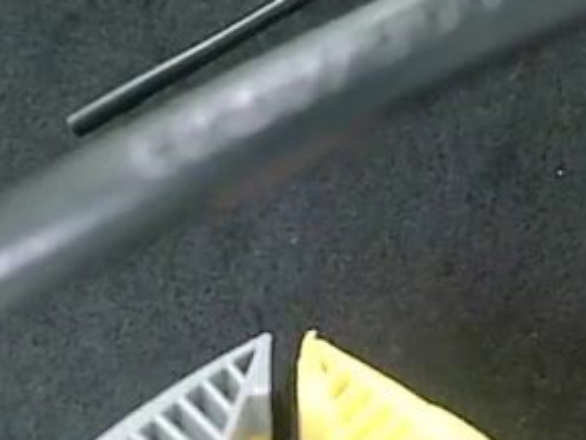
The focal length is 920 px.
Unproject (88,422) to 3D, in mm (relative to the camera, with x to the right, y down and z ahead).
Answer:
(-35, 35, 160)

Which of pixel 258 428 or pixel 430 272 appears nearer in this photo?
pixel 258 428

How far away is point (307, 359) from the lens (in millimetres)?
127

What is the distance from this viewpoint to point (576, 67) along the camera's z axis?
0.155 meters

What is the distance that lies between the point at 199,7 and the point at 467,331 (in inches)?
2.94

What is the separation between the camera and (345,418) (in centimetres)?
11.2

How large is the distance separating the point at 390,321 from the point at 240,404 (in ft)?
0.159

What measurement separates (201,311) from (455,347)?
0.044m

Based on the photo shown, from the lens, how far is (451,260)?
0.506ft

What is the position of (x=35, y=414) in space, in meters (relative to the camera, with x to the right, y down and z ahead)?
(-0.045, 0.034, 0.162)

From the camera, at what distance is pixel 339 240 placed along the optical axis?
0.517 ft

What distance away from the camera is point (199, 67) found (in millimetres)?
165

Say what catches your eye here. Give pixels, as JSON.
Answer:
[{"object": "blurred black cable", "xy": [313, 82]}]

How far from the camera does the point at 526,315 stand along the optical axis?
0.151 m

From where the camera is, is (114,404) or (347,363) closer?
(347,363)

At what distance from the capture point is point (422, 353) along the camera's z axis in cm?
15.3
